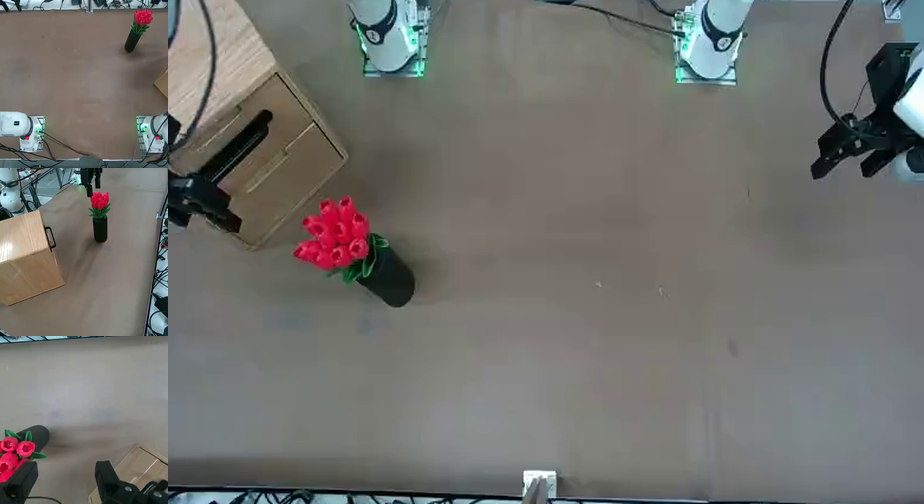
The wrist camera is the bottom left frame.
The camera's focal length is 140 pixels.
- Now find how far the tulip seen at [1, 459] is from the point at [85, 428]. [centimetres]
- Approximately 38.3 centimetres.
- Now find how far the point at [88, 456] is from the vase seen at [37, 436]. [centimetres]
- Approximately 26.8 centimetres.
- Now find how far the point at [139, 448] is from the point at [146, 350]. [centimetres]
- Approximately 40.7 centimetres.
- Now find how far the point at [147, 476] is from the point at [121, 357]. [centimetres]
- Approximately 46.4 centimetres.
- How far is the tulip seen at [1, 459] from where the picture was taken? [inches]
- I'd say 9.8 inches.
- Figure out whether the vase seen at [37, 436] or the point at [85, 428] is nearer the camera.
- The vase seen at [37, 436] is closest.
